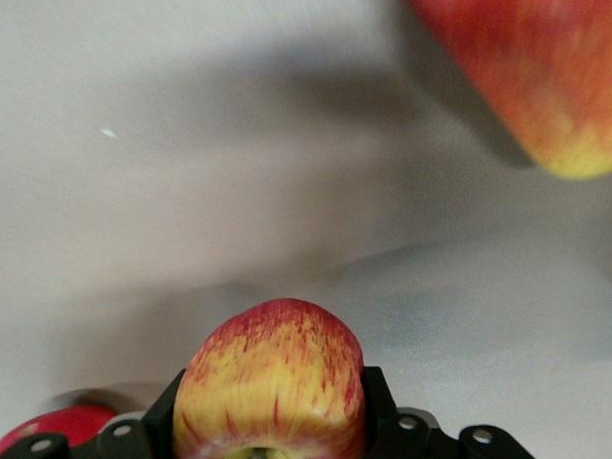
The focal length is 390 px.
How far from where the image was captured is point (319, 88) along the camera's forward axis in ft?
0.457

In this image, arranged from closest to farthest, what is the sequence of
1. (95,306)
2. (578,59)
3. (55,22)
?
1. (578,59)
2. (55,22)
3. (95,306)

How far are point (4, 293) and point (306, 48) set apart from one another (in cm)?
18.7

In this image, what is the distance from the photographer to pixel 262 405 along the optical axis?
0.370 ft

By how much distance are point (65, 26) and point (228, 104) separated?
5.9 cm

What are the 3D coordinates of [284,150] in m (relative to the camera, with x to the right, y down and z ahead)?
(-0.008, -0.030, 0.151)

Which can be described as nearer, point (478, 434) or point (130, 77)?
point (478, 434)

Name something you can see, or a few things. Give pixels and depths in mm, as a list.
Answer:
- red-and-yellow apple [269, 373]: 118 mm
- red pomegranate [80, 422]: 202 mm

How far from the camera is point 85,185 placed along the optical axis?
0.162 metres

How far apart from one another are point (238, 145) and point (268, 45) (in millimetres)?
37

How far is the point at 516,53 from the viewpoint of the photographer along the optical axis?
9.2cm

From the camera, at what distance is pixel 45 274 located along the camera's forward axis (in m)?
0.185

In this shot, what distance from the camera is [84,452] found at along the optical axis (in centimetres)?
10.6

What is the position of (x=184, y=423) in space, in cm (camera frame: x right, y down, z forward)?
(-3.7, 5.9, 11.7)

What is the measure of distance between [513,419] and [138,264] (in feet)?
0.728

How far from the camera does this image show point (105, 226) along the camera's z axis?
0.171m

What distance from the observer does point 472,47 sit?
9.6 centimetres
